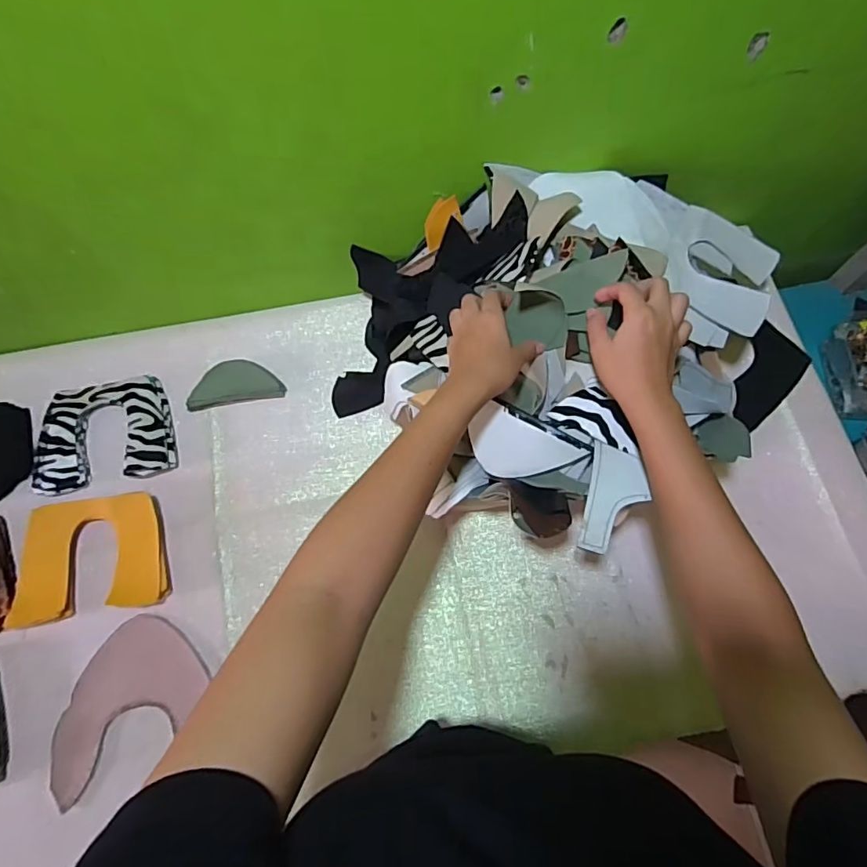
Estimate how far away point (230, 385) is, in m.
0.656
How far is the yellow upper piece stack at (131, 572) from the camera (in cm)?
57.1
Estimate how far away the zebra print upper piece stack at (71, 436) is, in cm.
63.0
